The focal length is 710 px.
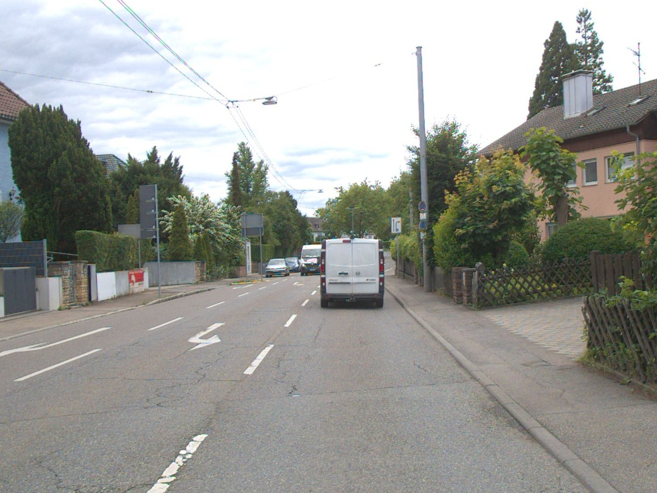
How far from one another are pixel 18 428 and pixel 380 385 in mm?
3846

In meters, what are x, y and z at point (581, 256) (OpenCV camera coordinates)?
(7.23, 0.27, 20.12)

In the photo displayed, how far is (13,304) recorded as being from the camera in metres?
20.3

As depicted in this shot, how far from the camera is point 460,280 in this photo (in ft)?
66.6

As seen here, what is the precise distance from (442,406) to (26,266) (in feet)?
59.4

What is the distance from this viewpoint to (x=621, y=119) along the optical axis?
29.5 meters

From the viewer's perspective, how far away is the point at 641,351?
7.57 meters

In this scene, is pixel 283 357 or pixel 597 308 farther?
pixel 283 357

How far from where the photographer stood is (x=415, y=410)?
7.14 m

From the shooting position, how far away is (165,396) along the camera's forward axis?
7.89m

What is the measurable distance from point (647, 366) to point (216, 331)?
9053 millimetres

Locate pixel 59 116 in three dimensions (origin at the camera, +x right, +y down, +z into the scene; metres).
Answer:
(-10.94, -5.05, 29.69)

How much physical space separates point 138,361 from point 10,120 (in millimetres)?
25698

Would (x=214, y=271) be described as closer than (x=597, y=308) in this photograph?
No

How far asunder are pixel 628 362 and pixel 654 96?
2709cm

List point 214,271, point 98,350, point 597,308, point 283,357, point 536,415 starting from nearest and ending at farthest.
point 536,415, point 597,308, point 283,357, point 98,350, point 214,271

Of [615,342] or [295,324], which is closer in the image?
[615,342]

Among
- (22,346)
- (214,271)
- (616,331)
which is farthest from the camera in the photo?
(214,271)

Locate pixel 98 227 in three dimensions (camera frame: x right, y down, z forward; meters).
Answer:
(-9.52, -0.74, 30.18)

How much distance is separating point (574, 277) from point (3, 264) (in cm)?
1708

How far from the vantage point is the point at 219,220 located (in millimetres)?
48746

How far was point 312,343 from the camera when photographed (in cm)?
1240

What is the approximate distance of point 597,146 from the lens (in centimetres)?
3151
